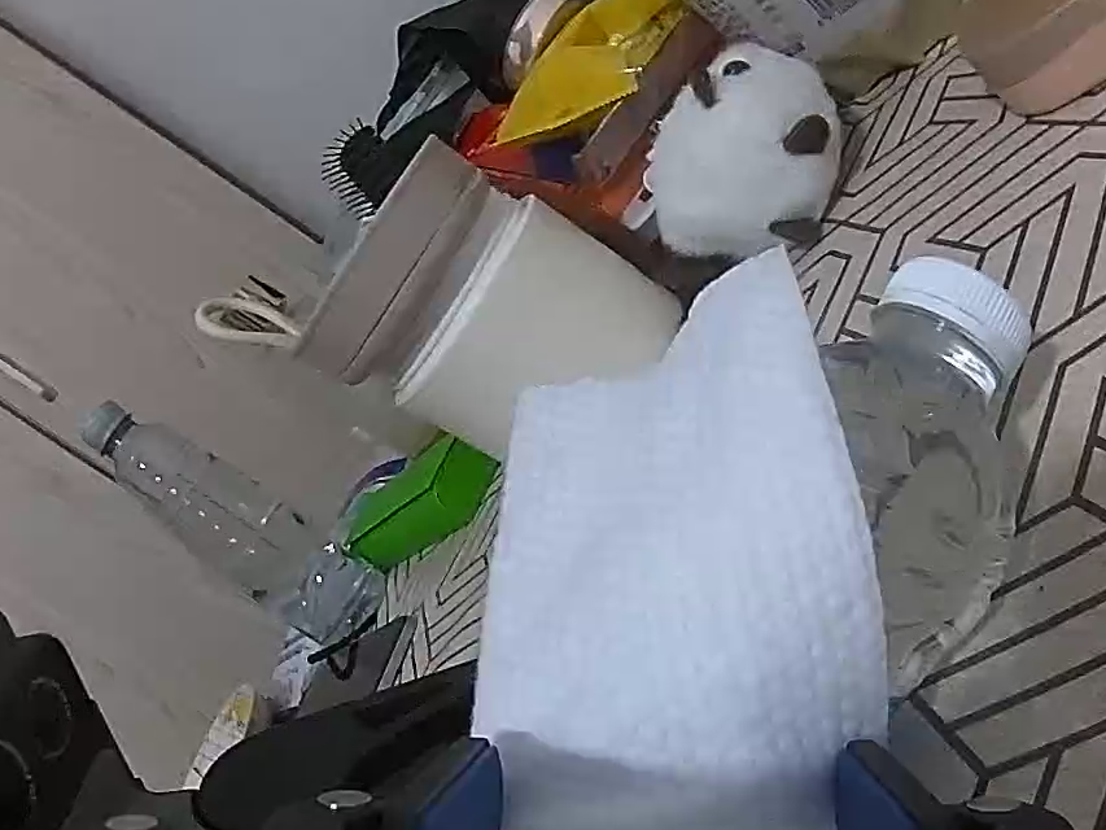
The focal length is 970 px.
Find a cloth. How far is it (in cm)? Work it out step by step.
Position in the image: (682, 577)
Endpoints: (477, 685), (886, 644)
Apparent size = sqrt((886 - 477)^2 + (685 - 644)^2) = 411 px
Real size: about 6.4 cm
Distance from the camera = focal length * real size / apparent size = 970 * 6.4 / 411 = 15.1 cm
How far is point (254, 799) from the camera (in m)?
0.207
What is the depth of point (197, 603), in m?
1.029
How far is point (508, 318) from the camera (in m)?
0.335
